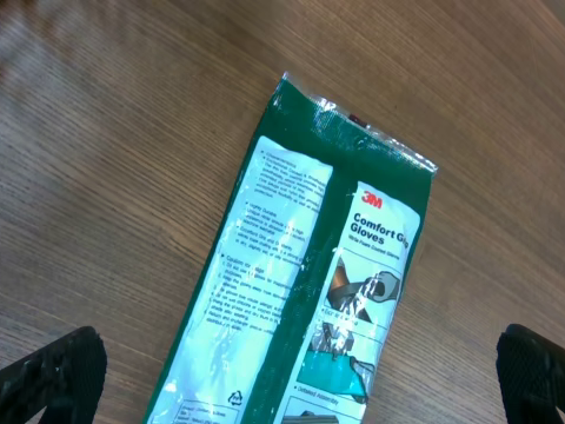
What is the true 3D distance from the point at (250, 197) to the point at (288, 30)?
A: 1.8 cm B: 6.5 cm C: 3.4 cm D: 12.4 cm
D
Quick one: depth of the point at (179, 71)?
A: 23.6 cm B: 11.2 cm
A
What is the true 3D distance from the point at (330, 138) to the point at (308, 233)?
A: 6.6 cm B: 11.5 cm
A
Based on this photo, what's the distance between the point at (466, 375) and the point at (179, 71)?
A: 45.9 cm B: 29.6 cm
B
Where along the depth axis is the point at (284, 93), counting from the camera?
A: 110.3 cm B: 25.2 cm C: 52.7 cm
B
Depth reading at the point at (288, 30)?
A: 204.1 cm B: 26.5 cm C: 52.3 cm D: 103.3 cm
B
